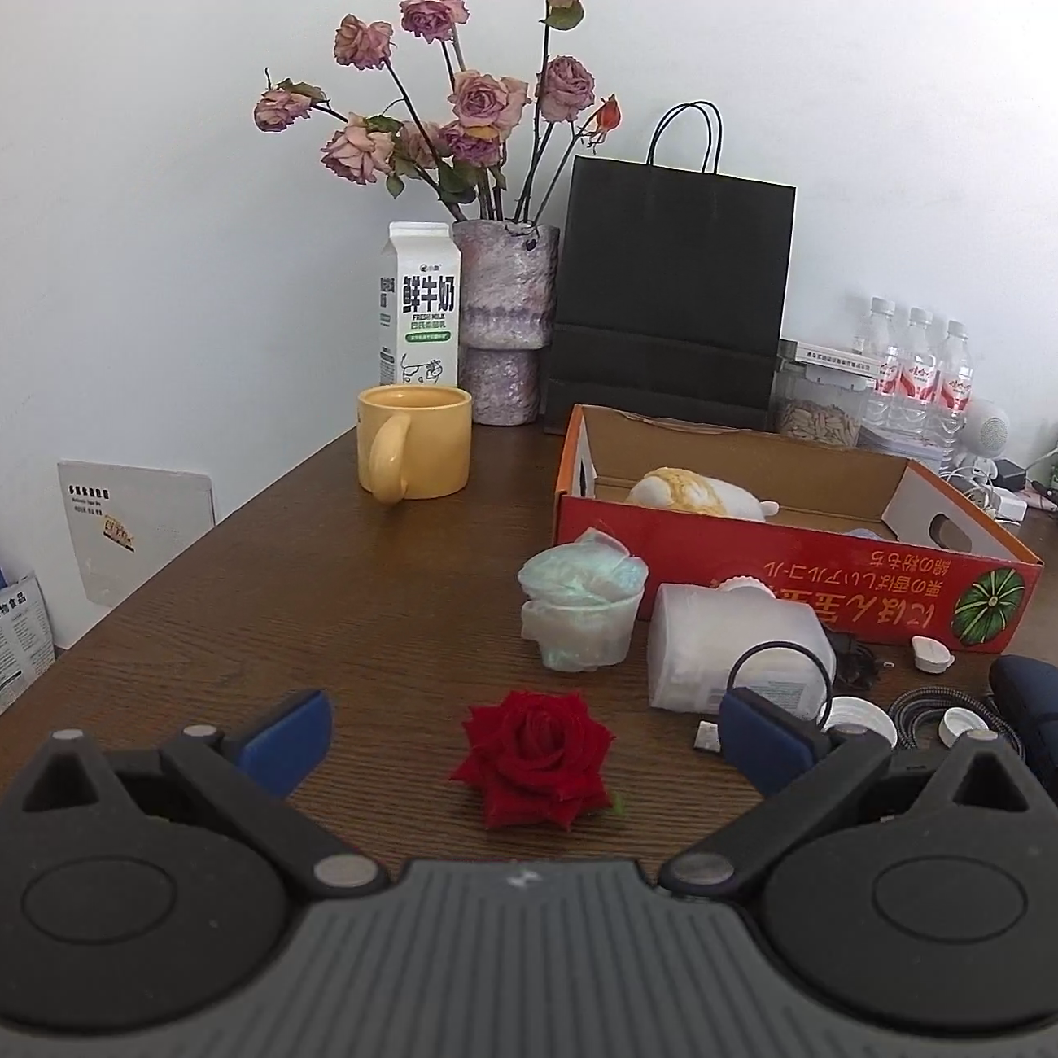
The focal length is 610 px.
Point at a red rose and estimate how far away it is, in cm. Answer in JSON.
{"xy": [534, 759], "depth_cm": 20.3}
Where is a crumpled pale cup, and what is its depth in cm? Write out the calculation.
Pixel: (583, 607)
Edges: (579, 539), (591, 669)
Apparent span = sqrt((591 - 579)**2 + (669 - 539)**2) = 131 px
Actual span ~ 6.3 cm
Depth = focal length * actual span / apparent span = 610 * 6.3 / 131 = 29.3 cm
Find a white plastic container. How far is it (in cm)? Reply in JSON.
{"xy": [733, 652], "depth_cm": 25.3}
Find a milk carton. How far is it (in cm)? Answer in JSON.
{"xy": [420, 306], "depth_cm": 59.9}
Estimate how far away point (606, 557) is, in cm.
28.7
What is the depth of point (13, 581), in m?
1.134
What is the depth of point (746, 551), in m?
0.312
